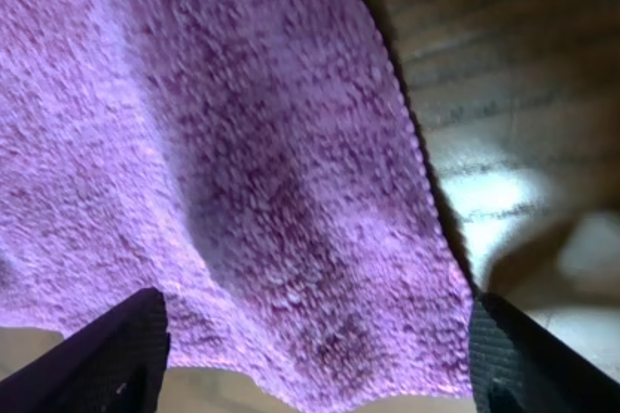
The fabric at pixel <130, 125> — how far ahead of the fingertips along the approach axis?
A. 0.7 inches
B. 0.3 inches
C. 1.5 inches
C

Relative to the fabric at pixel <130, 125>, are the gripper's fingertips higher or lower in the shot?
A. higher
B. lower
B

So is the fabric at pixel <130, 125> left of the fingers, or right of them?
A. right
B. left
B

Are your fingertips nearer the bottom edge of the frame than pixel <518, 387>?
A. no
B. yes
A

